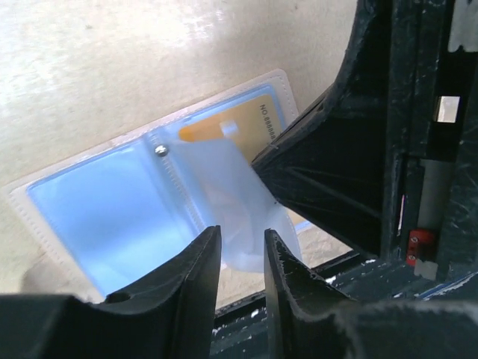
Q: From the tips of the fingers, how far is it to the gold credit card located at [246, 123]? Roughly is fine.
A: 0.07 m
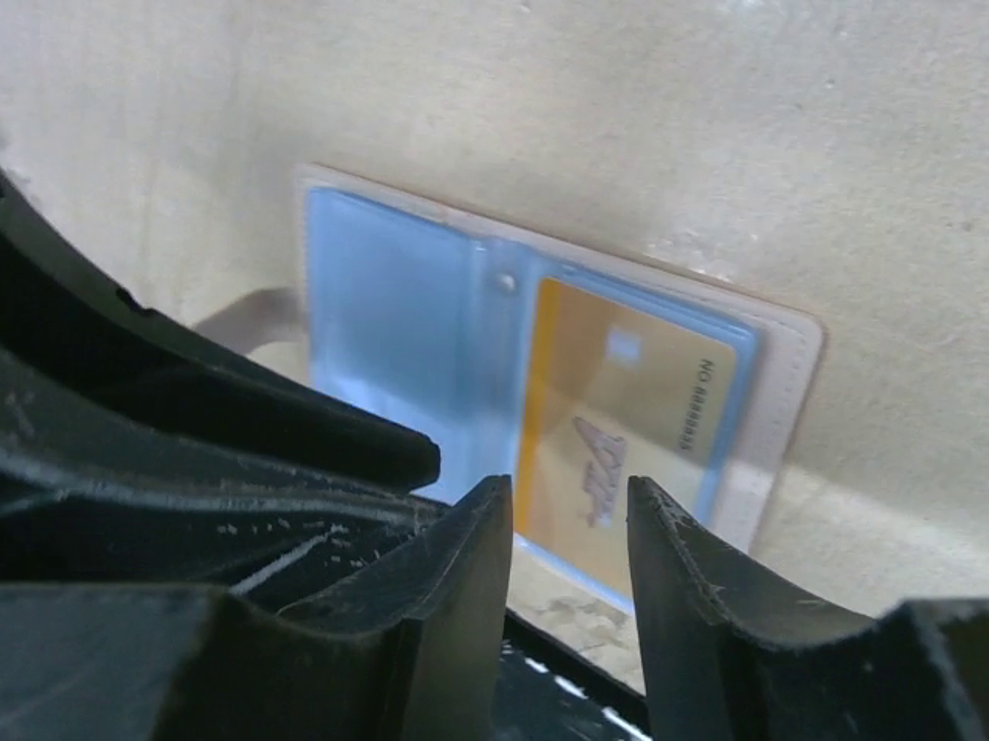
Q: From the tips of the fingers, how far is it to the gold credit card located at [628, 385]? Roughly is fine.
A: 0.04 m
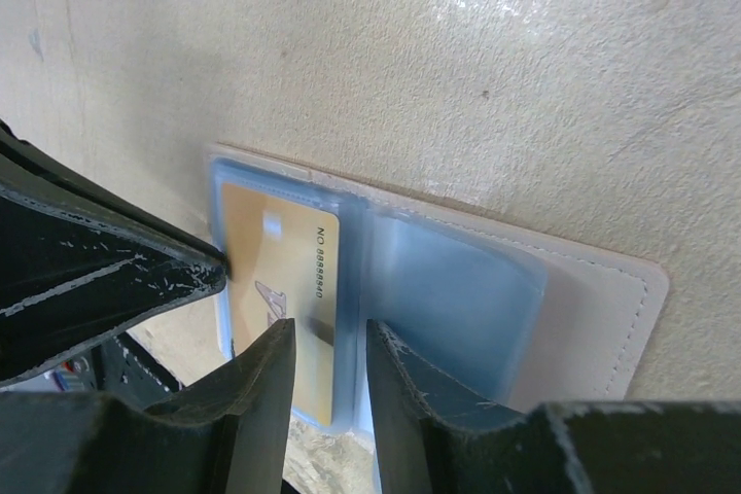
Q: From the tips of the fingers, how far is it to the gold credit card located at [282, 234]? Roughly is fine.
A: 0.04 m
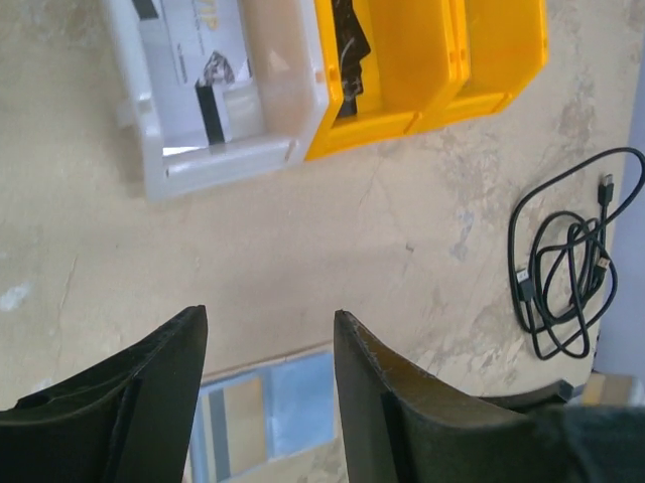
Q: From the tips of the fingers, how far is it to the white translucent plastic bin located at [280, 20]? Roughly is fine.
A: 0.22 m
